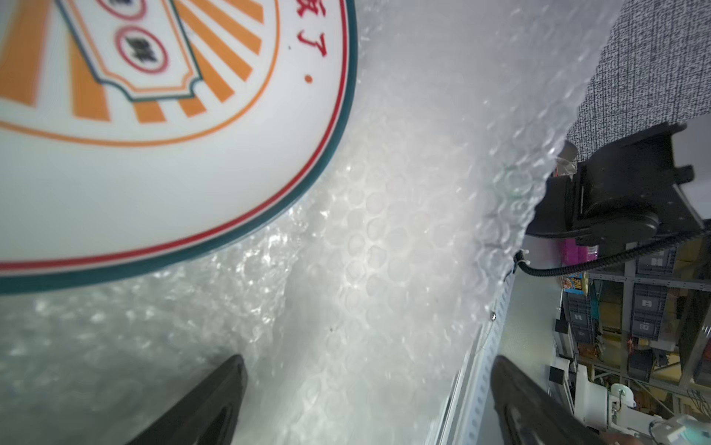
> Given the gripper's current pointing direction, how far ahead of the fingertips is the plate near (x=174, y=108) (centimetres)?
Estimated 1.9cm.
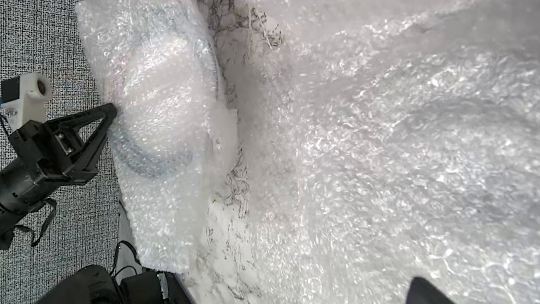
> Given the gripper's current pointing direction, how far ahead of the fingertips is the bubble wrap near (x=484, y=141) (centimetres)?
Estimated 8.5cm.
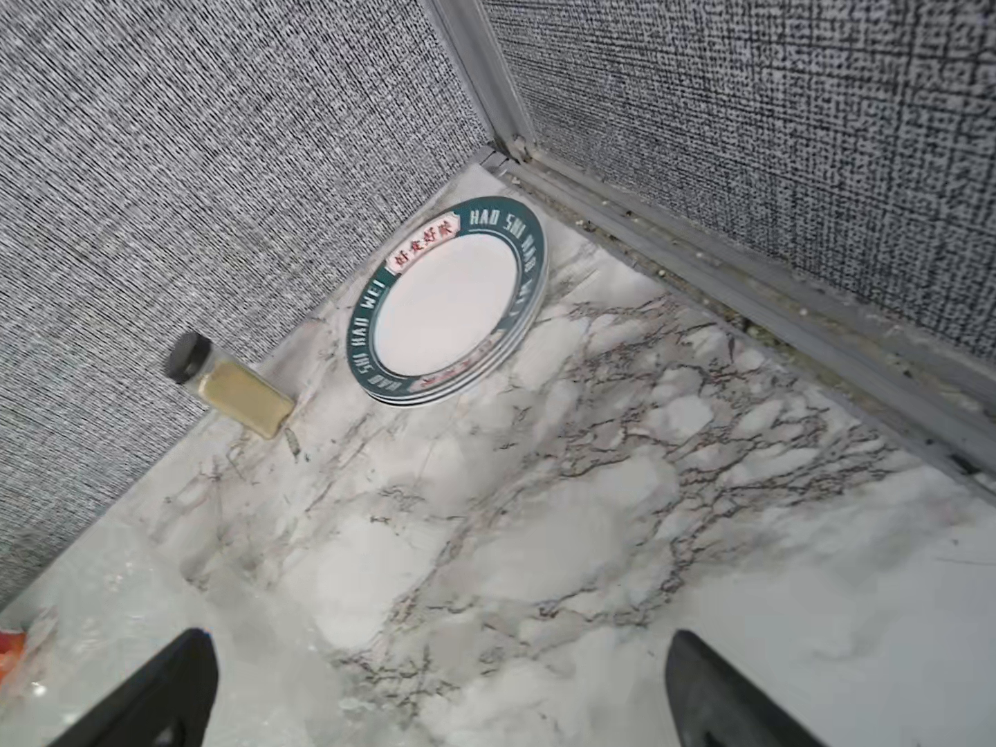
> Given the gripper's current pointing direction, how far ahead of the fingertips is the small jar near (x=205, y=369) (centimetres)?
Estimated 28.9cm.
